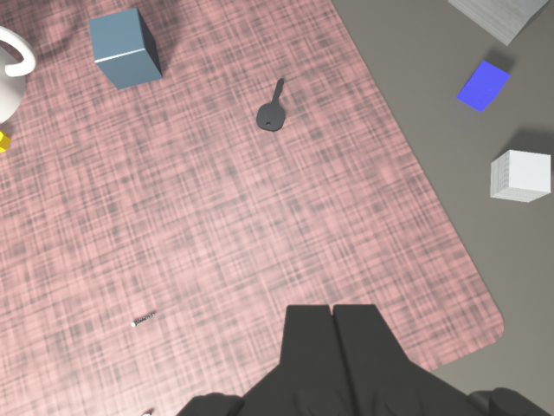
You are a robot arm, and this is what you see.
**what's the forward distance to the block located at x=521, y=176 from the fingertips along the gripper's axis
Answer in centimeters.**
20.3 centimeters

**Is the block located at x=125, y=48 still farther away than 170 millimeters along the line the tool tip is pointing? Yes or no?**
Yes

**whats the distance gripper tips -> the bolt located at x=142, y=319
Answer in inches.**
10.1 inches

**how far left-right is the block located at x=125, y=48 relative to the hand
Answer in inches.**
Left by 5.1 inches

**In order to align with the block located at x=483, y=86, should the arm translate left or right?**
Right

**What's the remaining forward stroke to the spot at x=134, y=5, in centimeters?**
36.9 centimeters

